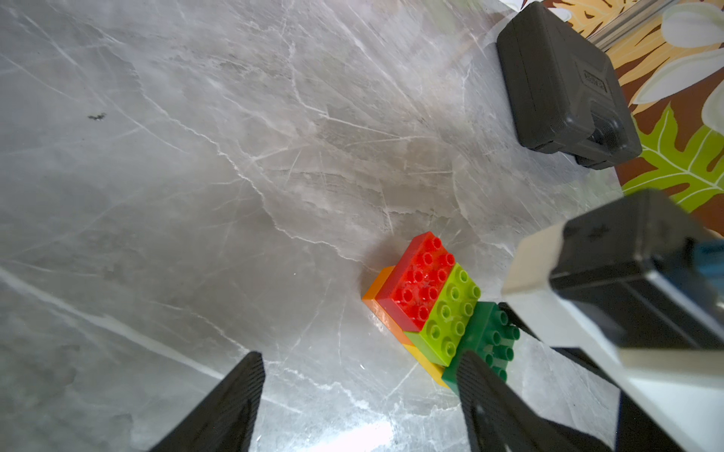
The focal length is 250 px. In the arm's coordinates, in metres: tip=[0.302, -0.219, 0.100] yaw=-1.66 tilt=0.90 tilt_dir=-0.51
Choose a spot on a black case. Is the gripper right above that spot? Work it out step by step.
Black case: at (571, 116)
Spot straight below the gripper: (299, 345)
Offset right in the picture ≈ 0.299 m
Offset up in the picture ≈ 0.231 m
Picture right, in the arm's axes = (cos(yaw), sin(yaw)) = (cos(-1.66), sin(-1.66)) = (-0.089, -0.996)
Picture up, in the arm's axes = (-sin(yaw), cos(yaw)) = (0.996, -0.089)
Move = offset right × picture right + offset up × picture up = 0.299 × (-0.089, -0.996) + 0.231 × (0.996, -0.089) = (0.203, -0.318) m
Goal = tip + move = (0.302, -0.219) + (0.203, -0.318) = (0.505, -0.537) m
Distance to move = √(0.203² + (-0.318)²) = 0.377 m
Lined up (within 0.02 m)? 0.377 ≥ 0.02, so no
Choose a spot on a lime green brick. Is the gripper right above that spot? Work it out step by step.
Lime green brick: at (436, 341)
Spot straight below the gripper: (299, 345)
Offset right in the picture ≈ 0.083 m
Offset up in the picture ≈ 0.001 m
Picture right, in the arm's axes = (cos(yaw), sin(yaw)) = (cos(-1.66), sin(-1.66)) = (-0.089, -0.996)
Picture up, in the arm's axes = (-sin(yaw), cos(yaw)) = (0.996, -0.089)
Move = offset right × picture right + offset up × picture up = 0.083 × (-0.089, -0.996) + 0.001 × (0.996, -0.089) = (-0.006, -0.083) m
Goal = tip + move = (0.302, -0.219) + (-0.006, -0.083) = (0.296, -0.302) m
Distance to move = √((-0.006)² + (-0.083)²) = 0.083 m
Lined up (within 0.02 m)? 0.083 ≥ 0.02, so no
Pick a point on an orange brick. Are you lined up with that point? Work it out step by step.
Orange brick: at (368, 298)
Spot straight below the gripper: (299, 345)
Offset right in the picture ≈ 0.047 m
Offset up in the picture ≈ 0.028 m
Picture right, in the arm's axes = (cos(yaw), sin(yaw)) = (cos(-1.66), sin(-1.66)) = (-0.089, -0.996)
Picture up, in the arm's axes = (-sin(yaw), cos(yaw)) = (0.996, -0.089)
Move = offset right × picture right + offset up × picture up = 0.047 × (-0.089, -0.996) + 0.028 × (0.996, -0.089) = (0.024, -0.049) m
Goal = tip + move = (0.302, -0.219) + (0.024, -0.049) = (0.326, -0.268) m
Distance to move = √(0.024² + (-0.049)²) = 0.055 m
Lined up (within 0.02 m)? 0.055 ≥ 0.02, so no
